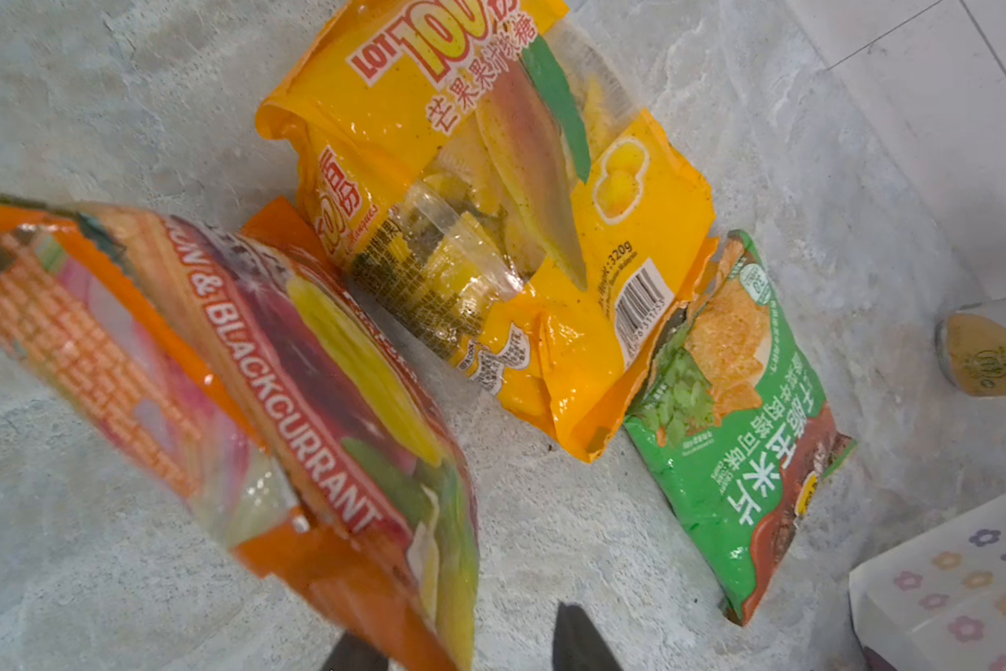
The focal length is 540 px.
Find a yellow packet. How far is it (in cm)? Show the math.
Position in the image: (500, 196)
Edge pixels: (335, 16), (655, 335)
Span in pixels = √((655 - 335)² + (335 - 16)²) = 452 px
Actual span ≈ 17.3 cm
Depth = focal length × actual span / span in pixels = 540 × 17.3 / 452 = 20.7 cm
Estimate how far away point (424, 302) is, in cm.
19.3
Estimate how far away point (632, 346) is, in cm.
23.1
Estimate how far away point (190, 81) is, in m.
0.210
